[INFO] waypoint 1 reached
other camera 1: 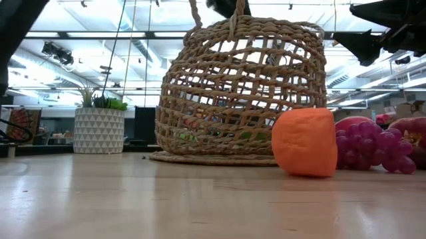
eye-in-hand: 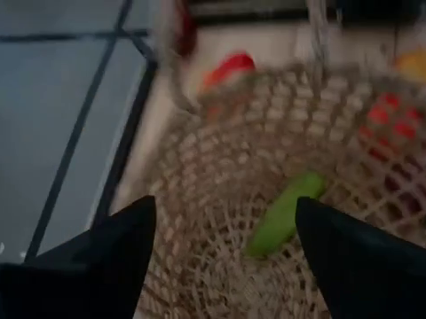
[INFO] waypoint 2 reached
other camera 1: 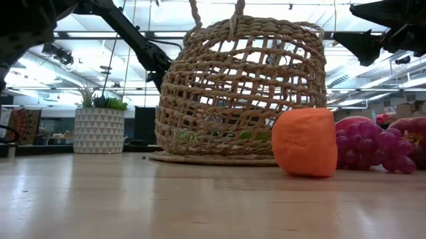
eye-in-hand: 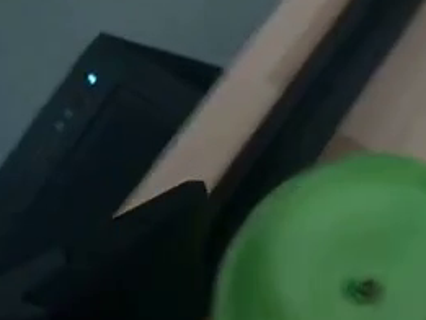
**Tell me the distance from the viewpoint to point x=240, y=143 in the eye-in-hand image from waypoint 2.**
0.16 metres

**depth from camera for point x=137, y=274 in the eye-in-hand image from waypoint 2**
0.08 metres

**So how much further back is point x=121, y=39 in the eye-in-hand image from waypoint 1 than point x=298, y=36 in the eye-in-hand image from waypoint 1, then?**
1.27 metres

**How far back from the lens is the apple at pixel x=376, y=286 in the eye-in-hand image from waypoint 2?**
0.08 metres

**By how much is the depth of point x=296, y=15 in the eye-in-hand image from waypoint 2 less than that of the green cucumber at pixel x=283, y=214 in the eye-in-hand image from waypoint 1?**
0.17 metres

